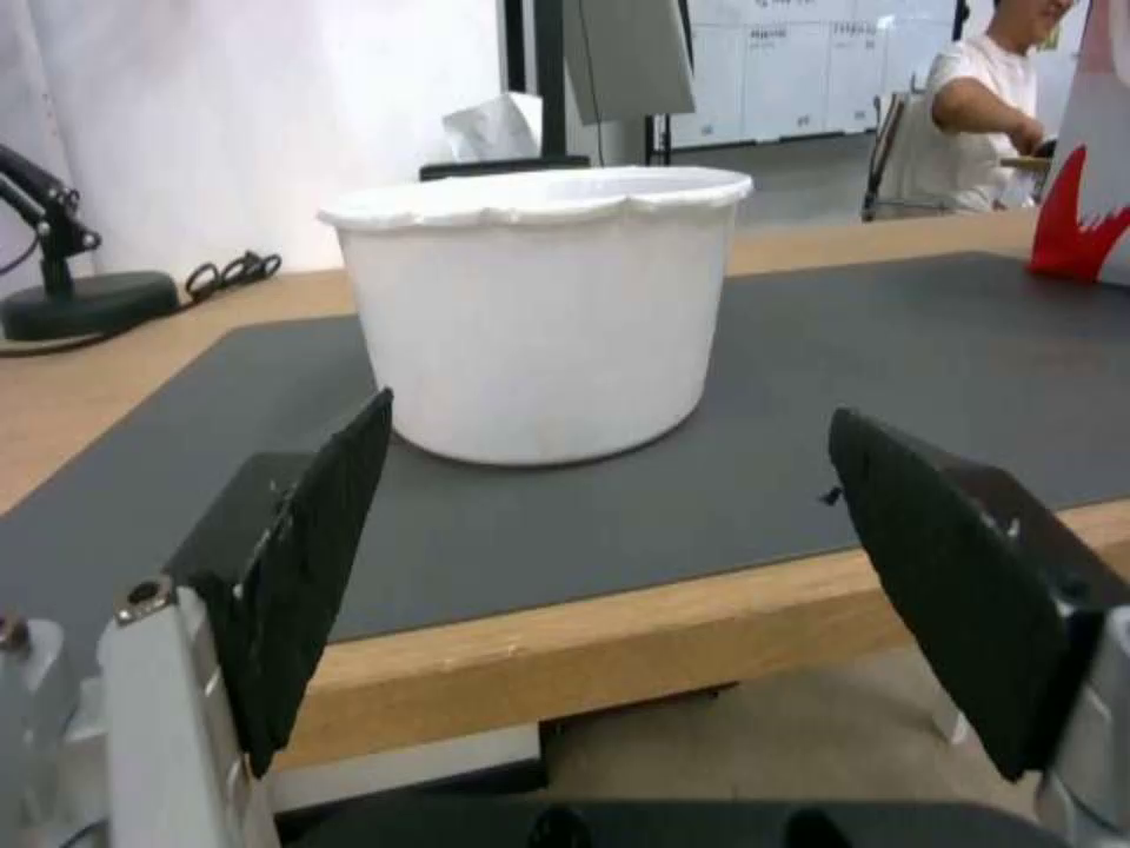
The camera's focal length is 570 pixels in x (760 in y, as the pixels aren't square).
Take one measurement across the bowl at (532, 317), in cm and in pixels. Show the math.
Real size ≈ 17.8 cm
Opposite edges: (361, 328), (718, 307)
Size in pixels = √((718 − 361)² + (328 − 307)²) = 358 px
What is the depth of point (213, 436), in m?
0.32
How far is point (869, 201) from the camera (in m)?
2.22
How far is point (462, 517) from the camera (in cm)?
24.0
